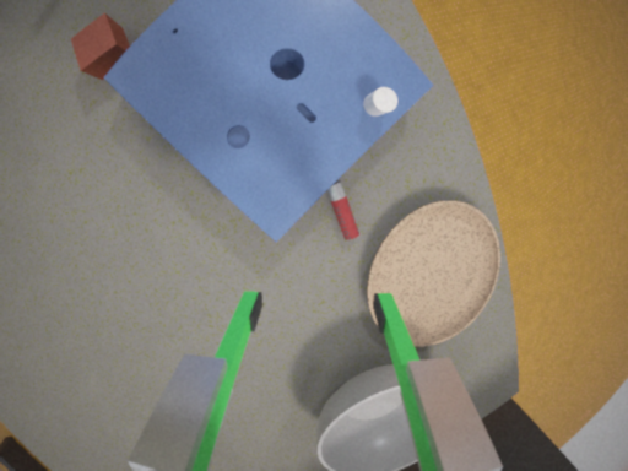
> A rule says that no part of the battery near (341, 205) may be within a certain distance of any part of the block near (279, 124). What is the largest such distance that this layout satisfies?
about 4 millimetres
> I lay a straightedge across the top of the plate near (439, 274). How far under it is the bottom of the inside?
about 13 millimetres
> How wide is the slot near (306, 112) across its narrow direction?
about 7 millimetres
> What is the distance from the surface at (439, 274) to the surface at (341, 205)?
about 132 millimetres
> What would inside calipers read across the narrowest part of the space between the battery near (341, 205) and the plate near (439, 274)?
about 21 millimetres
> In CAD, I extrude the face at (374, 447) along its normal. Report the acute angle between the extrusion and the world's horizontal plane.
about 29°
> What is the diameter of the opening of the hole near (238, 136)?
about 16 millimetres
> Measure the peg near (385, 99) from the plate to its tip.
about 22 millimetres
